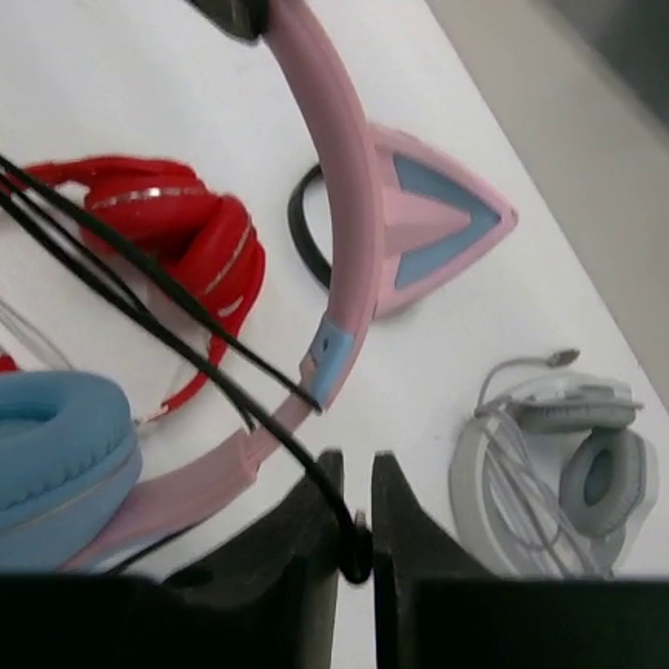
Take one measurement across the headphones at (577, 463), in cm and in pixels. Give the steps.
Actual span ≈ 19.0 cm
Endpoints: (452, 463), (654, 463)
Span in pixels = 654 − 452 = 202 px
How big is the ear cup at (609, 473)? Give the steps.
Actual span ≈ 10.5 cm
Endpoints: (572, 524), (638, 436)
Span in pixels = √((638 − 572)² + (524 − 436)²) = 110 px
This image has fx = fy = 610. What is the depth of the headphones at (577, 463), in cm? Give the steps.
Distance = focal length × actual span ÷ span in pixels = 610 × 19.0 ÷ 202 = 57.4 cm
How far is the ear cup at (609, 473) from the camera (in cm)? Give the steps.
Distance = focal length × actual span ÷ span in pixels = 610 × 10.5 ÷ 110 = 58.2 cm
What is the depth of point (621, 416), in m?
0.578
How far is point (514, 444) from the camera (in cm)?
57.5
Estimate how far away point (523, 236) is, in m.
0.681
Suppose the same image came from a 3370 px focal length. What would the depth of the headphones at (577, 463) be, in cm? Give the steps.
Distance = focal length × actual span ÷ span in pixels = 3370 × 19.0 ÷ 202 = 317.0 cm
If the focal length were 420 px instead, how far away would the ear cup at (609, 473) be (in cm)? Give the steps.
Distance = focal length × actual span ÷ span in pixels = 420 × 10.5 ÷ 110 = 40.1 cm
